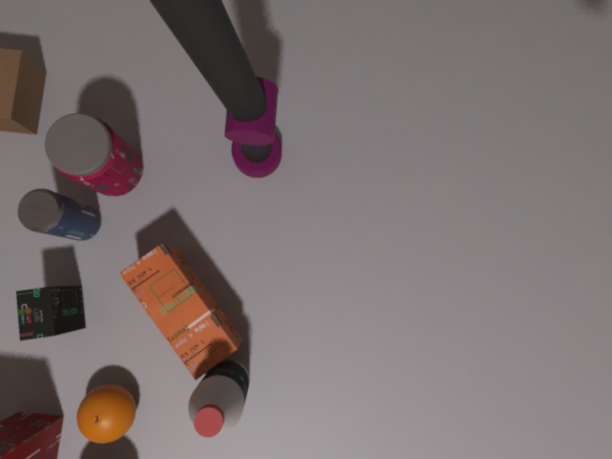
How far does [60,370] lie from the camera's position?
0.679 meters

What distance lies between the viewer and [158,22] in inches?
29.23

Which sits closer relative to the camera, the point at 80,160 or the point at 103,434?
the point at 80,160

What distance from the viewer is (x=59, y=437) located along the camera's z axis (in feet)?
2.181

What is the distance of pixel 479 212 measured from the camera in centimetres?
74.3

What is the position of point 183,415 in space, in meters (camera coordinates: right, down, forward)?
(-0.176, 0.266, 0.683)

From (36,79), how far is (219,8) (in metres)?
0.495

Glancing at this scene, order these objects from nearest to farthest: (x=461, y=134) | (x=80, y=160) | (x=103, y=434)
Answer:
(x=80, y=160), (x=103, y=434), (x=461, y=134)

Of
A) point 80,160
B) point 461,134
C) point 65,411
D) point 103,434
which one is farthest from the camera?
point 461,134

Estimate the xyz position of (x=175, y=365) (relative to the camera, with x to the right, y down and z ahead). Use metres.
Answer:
(-0.189, 0.196, 0.690)

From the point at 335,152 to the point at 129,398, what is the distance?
0.459 metres

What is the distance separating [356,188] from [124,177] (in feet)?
1.106

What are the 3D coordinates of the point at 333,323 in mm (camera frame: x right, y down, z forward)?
(42, 140, 711)

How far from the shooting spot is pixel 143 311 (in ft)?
2.279

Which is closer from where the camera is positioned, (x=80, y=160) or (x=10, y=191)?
(x=80, y=160)

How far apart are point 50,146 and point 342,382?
50.2cm

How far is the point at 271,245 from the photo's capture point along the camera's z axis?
71.7 centimetres

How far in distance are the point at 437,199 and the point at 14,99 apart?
2.033ft

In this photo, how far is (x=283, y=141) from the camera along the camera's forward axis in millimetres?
735

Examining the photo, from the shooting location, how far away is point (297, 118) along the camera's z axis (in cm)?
74.1

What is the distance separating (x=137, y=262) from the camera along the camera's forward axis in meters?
0.605

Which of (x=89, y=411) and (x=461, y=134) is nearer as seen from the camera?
(x=89, y=411)

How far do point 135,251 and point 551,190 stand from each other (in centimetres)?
64.9
